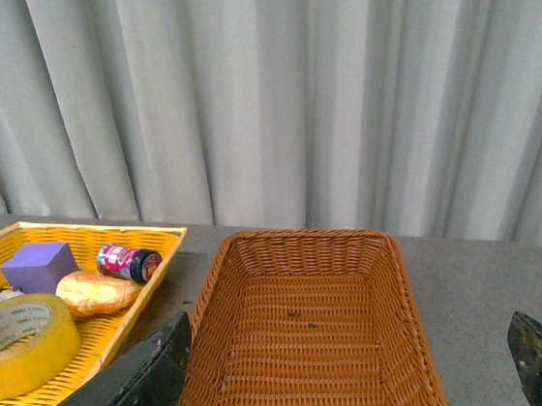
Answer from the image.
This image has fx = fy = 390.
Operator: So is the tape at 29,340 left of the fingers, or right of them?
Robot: Left.
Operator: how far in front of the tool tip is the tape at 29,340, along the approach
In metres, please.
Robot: ~0.21 metres.
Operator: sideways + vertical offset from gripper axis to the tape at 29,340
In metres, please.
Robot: Left by 0.30 metres, then down by 0.22 metres.
